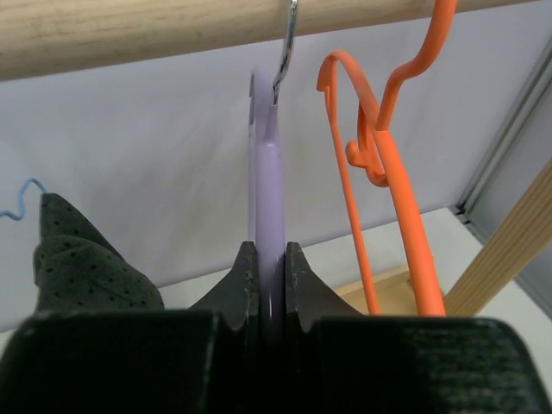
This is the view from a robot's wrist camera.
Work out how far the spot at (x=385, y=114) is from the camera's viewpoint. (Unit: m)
~0.176 m.
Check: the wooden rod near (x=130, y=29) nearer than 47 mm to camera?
No.
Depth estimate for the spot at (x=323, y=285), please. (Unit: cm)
~9.5 cm.
